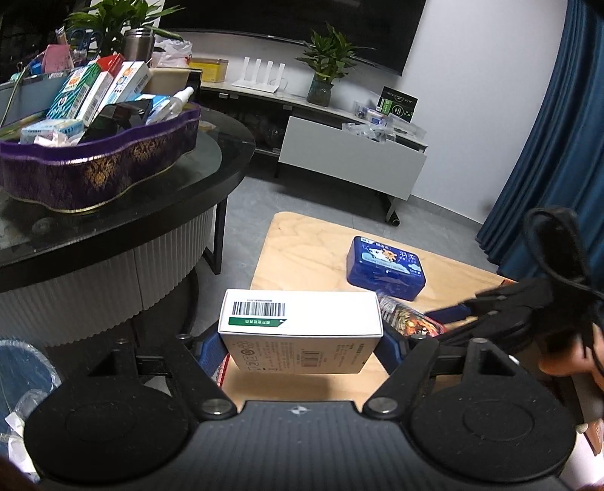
Imagine someone sliding the purple tray at (102, 166) over to the white carton at (302, 321). Right or left, in the image?
A) right
B) left

A) right

To bring the blue tin at (385, 266) to the purple tray at (102, 166), should the robot move it toward the left or the right side of the image?
A) right
B) left

B) left

Down or up in the picture: which way must the blue tin at (385, 266) go to end up at the purple tray at (102, 166)?
A) down
B) up

B) up

With the purple tray at (102, 166) as the destination, does the white carton at (302, 321) travel closer to the camera or farther from the camera?
A) farther
B) closer

A) farther

Okay, so there's the blue tin at (385, 266). Is the purple tray at (102, 166) closer to the camera than that, or farther?
A) farther
B) closer

B) closer

Moving the purple tray at (102, 166) toward the white carton at (302, 321): up or down, as seen in the picture?
A) up
B) down

B) down

